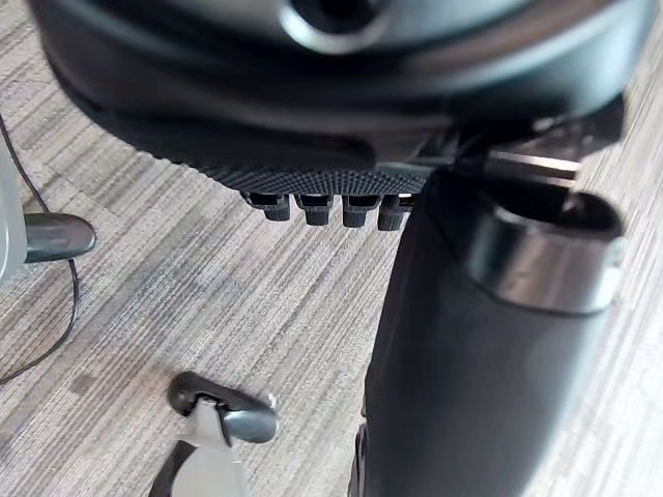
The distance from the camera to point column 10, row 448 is 47.4 cm.
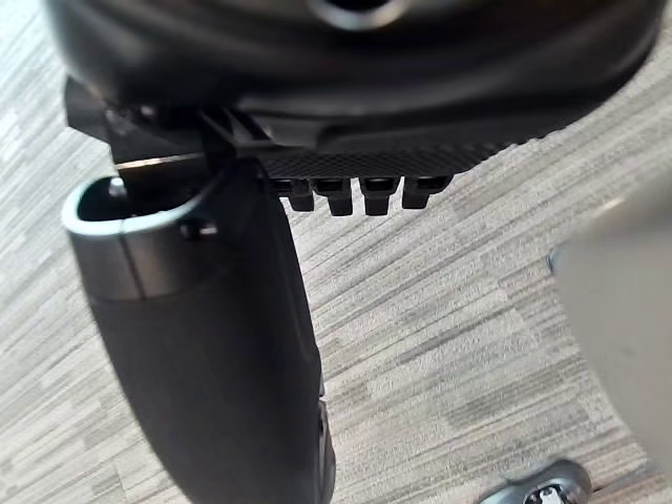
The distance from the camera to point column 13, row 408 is 85.0 cm.
